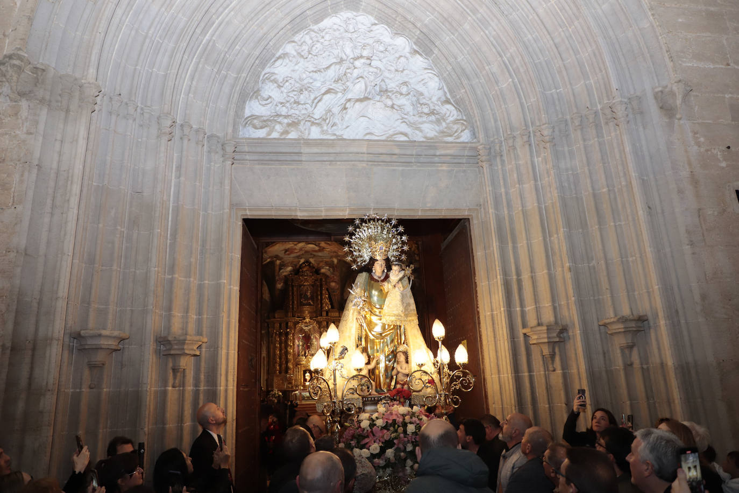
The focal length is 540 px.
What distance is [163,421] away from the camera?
5.63 meters

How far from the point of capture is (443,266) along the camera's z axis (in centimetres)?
1010

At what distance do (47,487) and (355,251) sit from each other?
19.1 feet

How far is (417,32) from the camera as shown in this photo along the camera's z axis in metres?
8.24

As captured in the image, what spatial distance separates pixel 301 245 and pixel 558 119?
763 cm

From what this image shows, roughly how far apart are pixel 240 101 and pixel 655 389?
20.6ft

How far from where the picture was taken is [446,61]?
26.9 ft

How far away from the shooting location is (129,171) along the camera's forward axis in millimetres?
5941

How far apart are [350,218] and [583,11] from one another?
159 inches

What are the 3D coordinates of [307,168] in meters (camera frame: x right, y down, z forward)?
(-0.86, -1.08, 7.49)

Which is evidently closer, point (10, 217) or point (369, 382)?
point (10, 217)

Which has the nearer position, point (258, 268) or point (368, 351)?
point (368, 351)

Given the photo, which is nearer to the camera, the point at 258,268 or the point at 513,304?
the point at 513,304

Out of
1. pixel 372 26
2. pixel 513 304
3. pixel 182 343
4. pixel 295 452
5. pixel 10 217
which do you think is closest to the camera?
pixel 295 452

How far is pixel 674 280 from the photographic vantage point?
5789 millimetres

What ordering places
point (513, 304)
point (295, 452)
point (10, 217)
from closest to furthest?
point (295, 452), point (10, 217), point (513, 304)

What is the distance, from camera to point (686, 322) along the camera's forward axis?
5.64 meters

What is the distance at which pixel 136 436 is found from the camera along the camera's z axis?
5.32 metres

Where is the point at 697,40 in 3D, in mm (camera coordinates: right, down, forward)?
(4018, -2528, 6621)

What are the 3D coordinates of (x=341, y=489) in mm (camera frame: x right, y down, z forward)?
(-133, 1140, 2535)

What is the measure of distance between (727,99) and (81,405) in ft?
25.5

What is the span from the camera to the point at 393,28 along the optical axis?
328 inches

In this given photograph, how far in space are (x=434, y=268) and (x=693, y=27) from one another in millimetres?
5729
